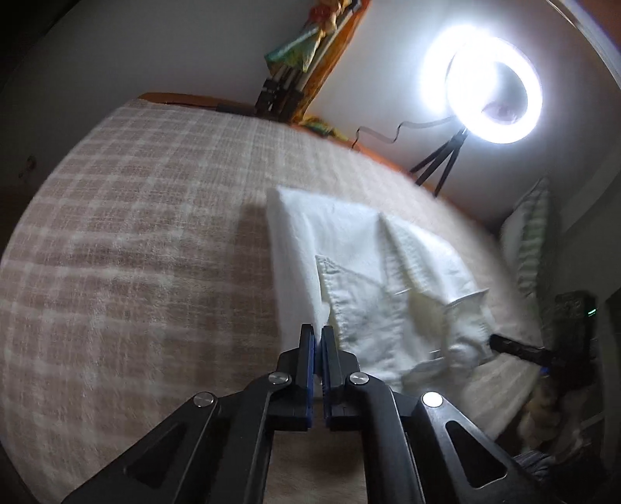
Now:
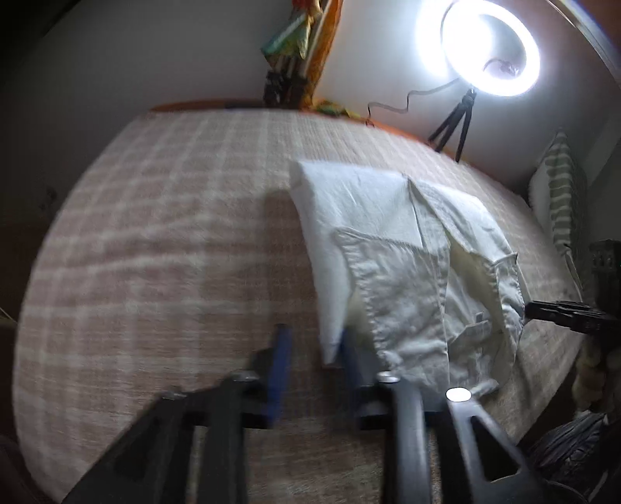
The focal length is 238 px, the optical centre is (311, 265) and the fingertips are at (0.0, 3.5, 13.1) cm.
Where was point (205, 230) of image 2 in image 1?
[176, 248]
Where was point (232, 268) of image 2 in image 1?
[200, 293]
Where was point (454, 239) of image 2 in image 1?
[416, 279]
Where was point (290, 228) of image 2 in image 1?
[261, 256]
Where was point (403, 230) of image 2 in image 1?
[371, 267]
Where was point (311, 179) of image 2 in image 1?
[288, 209]
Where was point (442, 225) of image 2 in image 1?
[407, 264]
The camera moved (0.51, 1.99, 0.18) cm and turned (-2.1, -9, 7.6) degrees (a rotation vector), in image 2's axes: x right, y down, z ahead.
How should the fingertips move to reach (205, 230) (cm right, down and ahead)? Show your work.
Match in image 1: (176, 248)
Lens distortion: too large to triangulate
Depth by eye: about 16.9 cm
Right of the camera: about -8.2 cm
Down from the camera: about -2.7 cm
Offset = (right, down, depth) - fingertips = (-8.2, -2.7, 16.9) - (0.0, 3.5, 13.1) = (-8.2, -6.2, 3.8) cm
Between the fingers? no
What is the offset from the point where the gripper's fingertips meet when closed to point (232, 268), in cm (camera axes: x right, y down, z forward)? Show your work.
Match in image 1: (200, 293)
Lens distortion: too large to triangulate
Depth by eye: about 15.7 cm
Right of the camera: about -5.4 cm
Down from the camera: about 0.2 cm
Offset = (right, down, depth) - fingertips = (-5.4, 0.2, 15.7) - (0.0, 3.5, 13.1) = (-5.4, -3.3, 2.6) cm
Between the fingers? no
